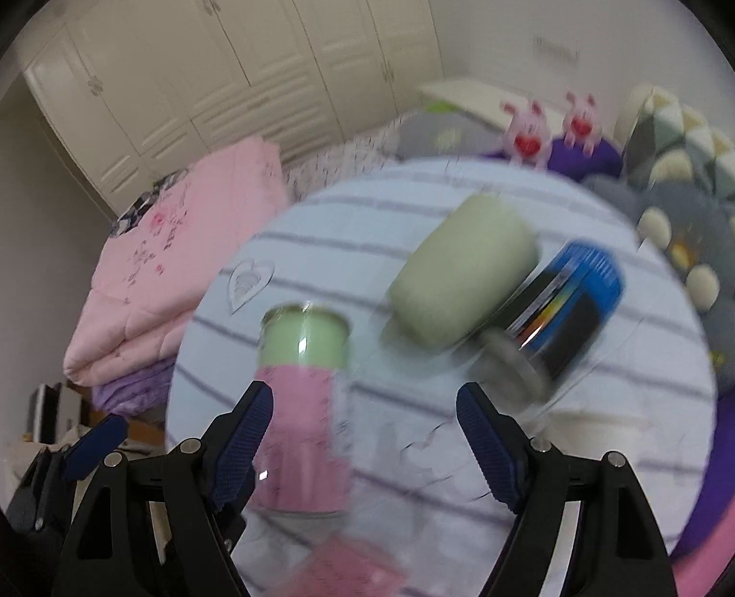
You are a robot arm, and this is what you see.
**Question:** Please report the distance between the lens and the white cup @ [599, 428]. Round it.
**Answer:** 10cm

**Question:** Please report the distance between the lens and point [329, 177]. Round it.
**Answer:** 119cm

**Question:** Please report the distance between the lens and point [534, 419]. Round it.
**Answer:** 17cm

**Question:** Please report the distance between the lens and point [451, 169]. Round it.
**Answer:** 34cm

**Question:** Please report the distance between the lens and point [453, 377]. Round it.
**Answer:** 20cm

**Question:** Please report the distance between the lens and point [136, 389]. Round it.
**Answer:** 73cm

